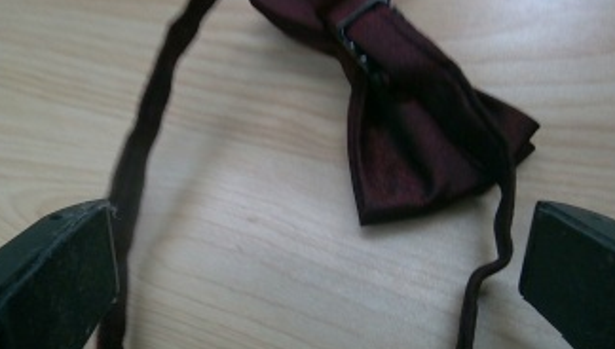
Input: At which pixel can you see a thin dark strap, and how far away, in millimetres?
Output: (139, 145), 157mm
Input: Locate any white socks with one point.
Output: The camera can't see the white socks from here.
